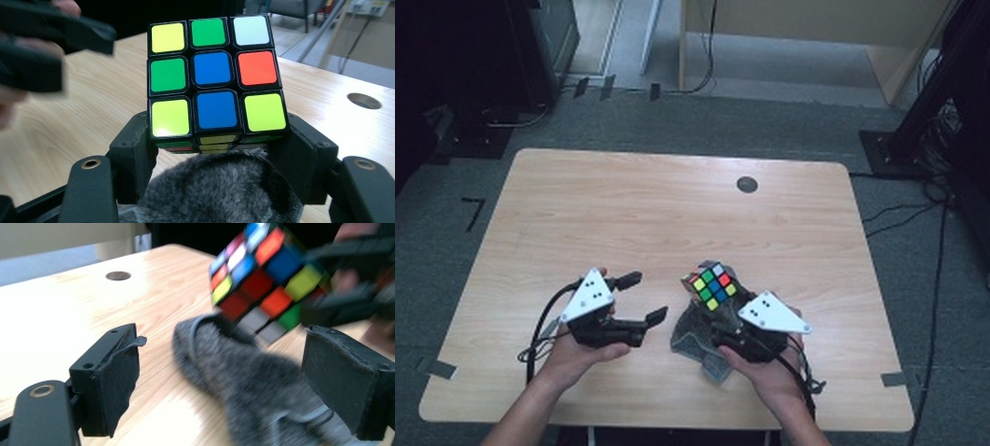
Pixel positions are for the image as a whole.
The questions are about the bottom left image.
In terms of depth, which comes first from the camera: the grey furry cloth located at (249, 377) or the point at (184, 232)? the grey furry cloth located at (249, 377)
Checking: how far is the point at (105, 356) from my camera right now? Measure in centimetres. 7.1 cm
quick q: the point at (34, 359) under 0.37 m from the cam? yes
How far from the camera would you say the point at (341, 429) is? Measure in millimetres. 202 mm
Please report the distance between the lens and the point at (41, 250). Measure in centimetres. 136.0 cm
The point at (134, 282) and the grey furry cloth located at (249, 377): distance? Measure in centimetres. 31.1 cm
